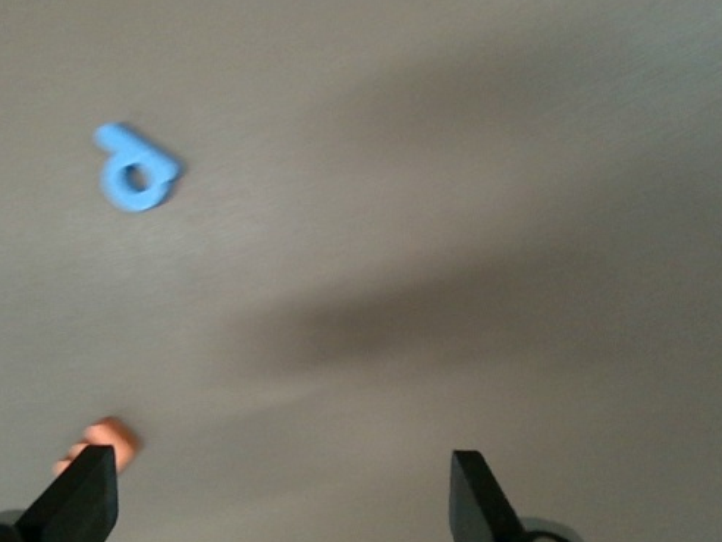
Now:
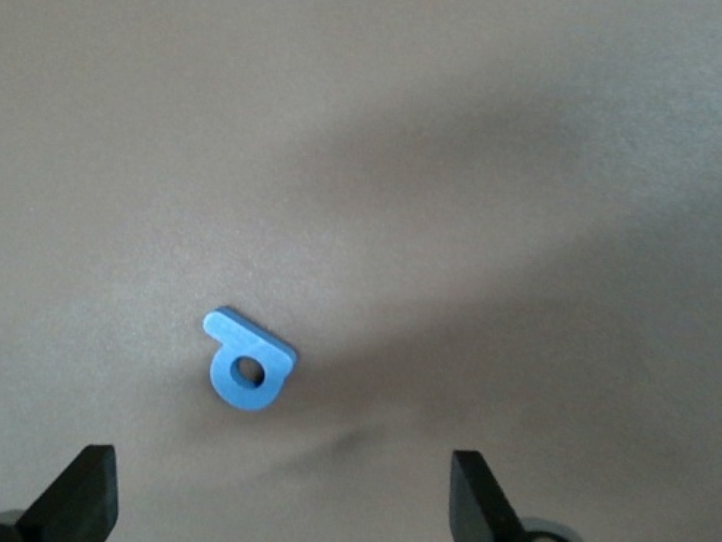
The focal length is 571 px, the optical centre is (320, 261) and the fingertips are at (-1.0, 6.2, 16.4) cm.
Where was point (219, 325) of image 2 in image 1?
[112, 136]
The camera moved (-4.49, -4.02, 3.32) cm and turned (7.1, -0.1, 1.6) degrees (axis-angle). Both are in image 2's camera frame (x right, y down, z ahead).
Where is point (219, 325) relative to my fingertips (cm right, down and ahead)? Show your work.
Same point in image 1: (112, 136)
Lens distortion: small
With the camera's turn undone = (112, 136) rotated by (-7.1, 0.1, -1.6) degrees = (115, 214)
Disparity in y = 214 − 325 = -111 px
Pixels from centre = 214 − 261 = -47 px
Depth = (focal length × move down − pixels from centre × move ahead) / disparity = (571 × (-4.02) − (-47) × 3.32) / (-111) = (-2295.42 − (-156.04)) / (-111) = -2139.38 / (-111) = 19.3 cm
Right of the camera = (x − centre x) × depth / focal length = (219 − 320) × 19.3 / 571 = -3.4 cm
Down from the camera = (y − centre y) × depth / focal length = (325 − 261) × 19.3 / 571 = 2.2 cm
From the fingertips = (right, down, depth) − fingertips = (-3.4, 2.2, 19.3) − (-1.0, 6.2, 16.4) = (-2.4, -4.0, 2.9) cm
Would closing now pinch that exact spot? no
